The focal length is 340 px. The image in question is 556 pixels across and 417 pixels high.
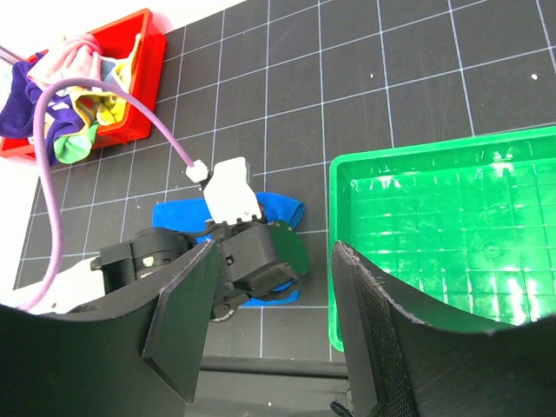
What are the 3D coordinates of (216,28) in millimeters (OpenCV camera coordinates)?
(-135, -389, 730)

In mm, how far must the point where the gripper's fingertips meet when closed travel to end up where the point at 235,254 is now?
150

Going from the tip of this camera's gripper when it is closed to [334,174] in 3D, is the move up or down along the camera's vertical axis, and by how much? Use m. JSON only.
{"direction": "up", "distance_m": 0.063}

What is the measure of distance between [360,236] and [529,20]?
1.239 ft

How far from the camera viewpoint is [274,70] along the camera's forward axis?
629 millimetres

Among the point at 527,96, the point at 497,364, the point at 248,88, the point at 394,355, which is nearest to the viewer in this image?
the point at 497,364

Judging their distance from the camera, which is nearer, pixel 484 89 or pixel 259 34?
pixel 484 89

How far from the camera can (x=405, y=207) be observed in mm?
460

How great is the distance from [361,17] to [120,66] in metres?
0.481

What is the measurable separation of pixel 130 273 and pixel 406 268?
0.331 m

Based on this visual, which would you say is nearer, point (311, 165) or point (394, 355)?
point (394, 355)

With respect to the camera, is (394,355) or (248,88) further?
(248,88)

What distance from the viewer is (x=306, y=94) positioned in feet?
1.920

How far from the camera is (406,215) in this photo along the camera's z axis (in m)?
0.457

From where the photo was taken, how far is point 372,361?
0.289 ft

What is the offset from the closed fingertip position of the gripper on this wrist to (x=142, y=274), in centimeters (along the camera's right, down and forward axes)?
(-10.5, 3.5, 11.7)

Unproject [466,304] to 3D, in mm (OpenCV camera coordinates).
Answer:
(222, 114, 400)

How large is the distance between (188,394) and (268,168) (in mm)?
485

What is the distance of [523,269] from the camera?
387 millimetres

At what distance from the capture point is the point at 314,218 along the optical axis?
515mm

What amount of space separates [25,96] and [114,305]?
3.247 ft

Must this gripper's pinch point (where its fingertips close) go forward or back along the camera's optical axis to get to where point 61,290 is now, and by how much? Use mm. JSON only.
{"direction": "forward", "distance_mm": 105}

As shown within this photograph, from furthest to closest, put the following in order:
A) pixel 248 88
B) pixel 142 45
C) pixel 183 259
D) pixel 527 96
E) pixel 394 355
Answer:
pixel 142 45
pixel 248 88
pixel 527 96
pixel 183 259
pixel 394 355

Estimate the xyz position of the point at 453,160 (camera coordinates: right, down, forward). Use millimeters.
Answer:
(221, -61, 428)

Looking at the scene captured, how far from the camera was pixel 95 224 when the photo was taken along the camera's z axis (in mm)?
716

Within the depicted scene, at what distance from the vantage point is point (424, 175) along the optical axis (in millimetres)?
461

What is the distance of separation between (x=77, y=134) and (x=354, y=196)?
56.0cm
